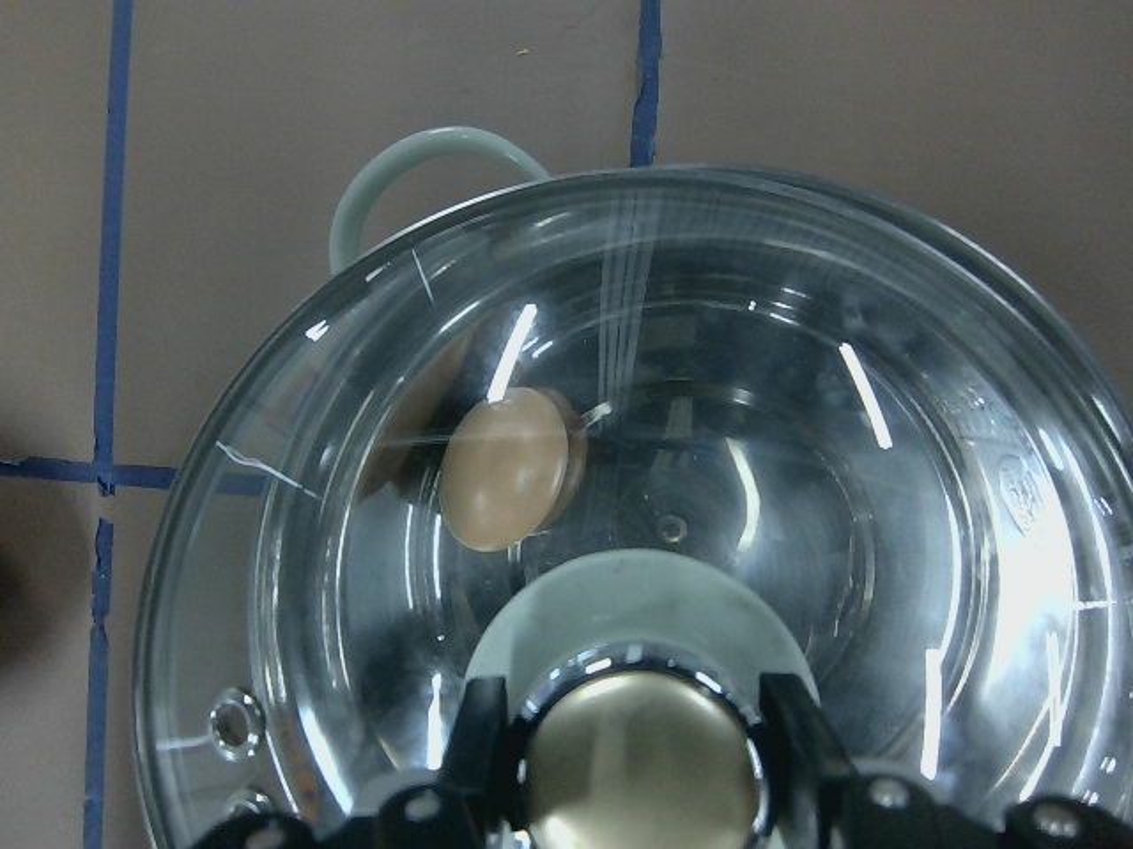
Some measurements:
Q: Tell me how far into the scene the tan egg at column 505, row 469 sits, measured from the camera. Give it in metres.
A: About 0.28 m.
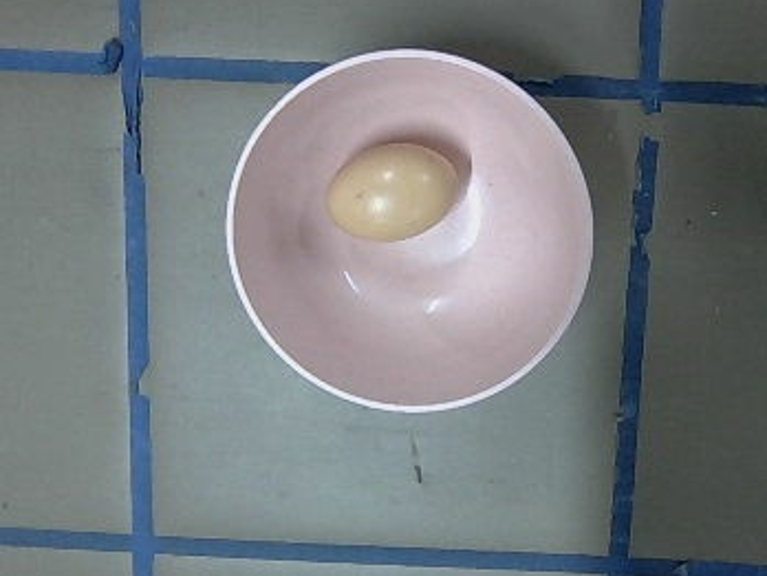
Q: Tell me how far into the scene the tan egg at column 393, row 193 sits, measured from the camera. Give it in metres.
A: About 0.44 m.
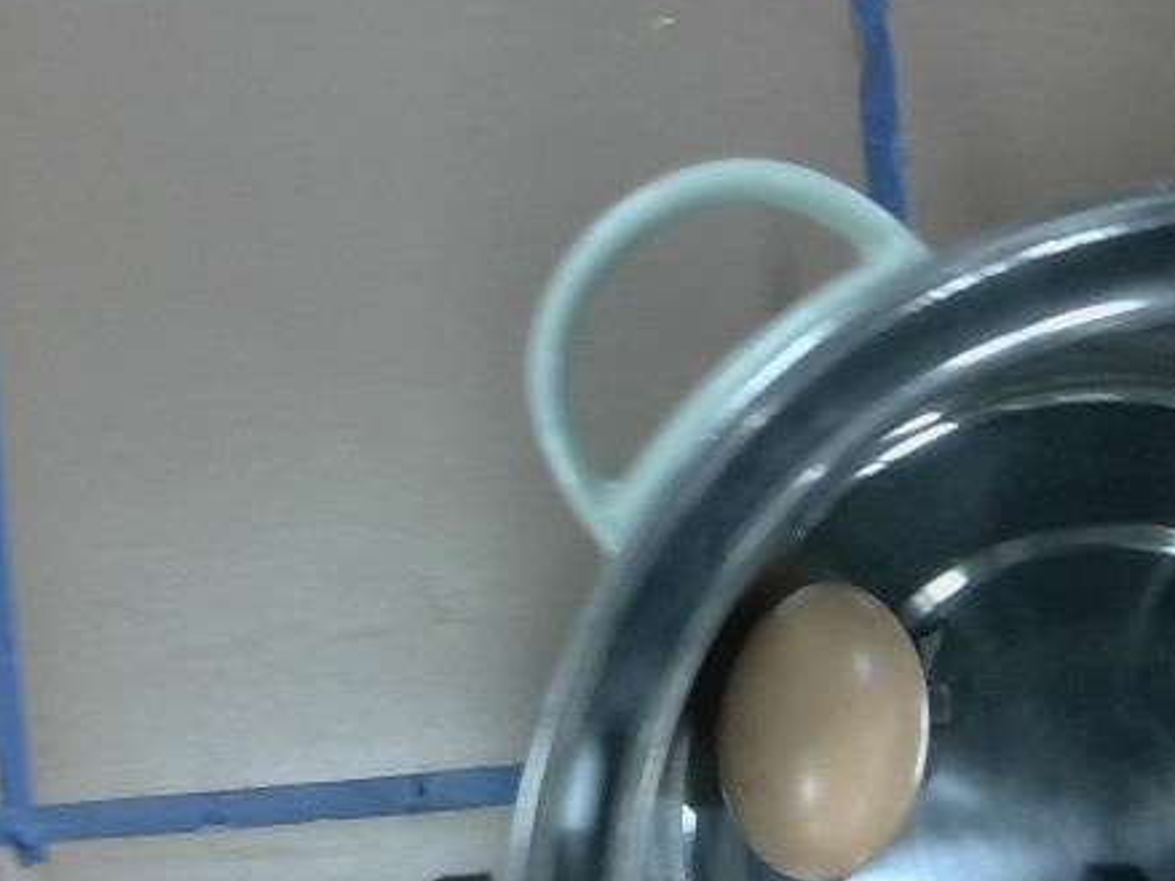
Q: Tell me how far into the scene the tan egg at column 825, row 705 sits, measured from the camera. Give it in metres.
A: About 0.24 m.
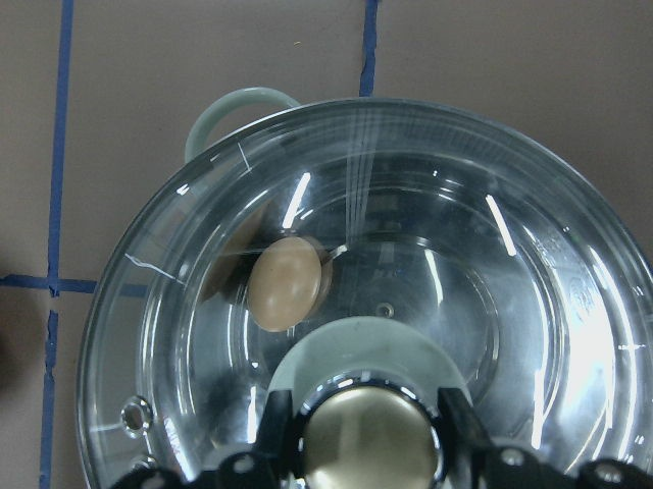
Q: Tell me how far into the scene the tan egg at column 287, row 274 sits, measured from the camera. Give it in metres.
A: About 0.28 m.
